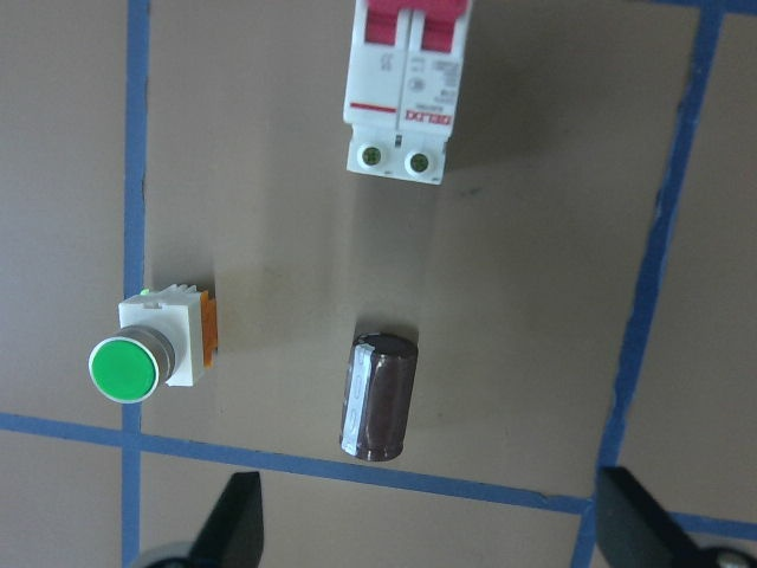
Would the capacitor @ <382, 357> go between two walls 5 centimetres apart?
yes

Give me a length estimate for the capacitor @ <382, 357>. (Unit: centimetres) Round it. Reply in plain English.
Approximately 6 centimetres.

